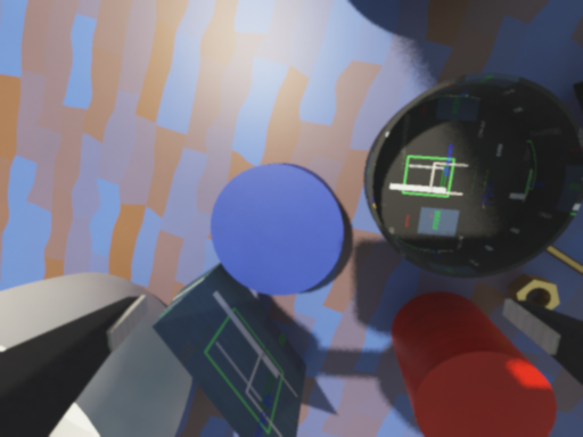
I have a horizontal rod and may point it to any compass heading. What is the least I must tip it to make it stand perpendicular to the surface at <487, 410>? 90 deg
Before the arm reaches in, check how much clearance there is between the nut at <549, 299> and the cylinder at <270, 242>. 8 cm
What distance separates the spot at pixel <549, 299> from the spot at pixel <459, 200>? 6 cm
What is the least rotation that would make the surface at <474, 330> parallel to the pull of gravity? 0 deg
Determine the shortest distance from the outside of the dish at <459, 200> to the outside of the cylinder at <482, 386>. 2 cm
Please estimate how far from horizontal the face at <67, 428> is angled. 76 deg
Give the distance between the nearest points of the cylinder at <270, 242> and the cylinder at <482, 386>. 4 cm
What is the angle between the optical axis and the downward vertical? 14 deg
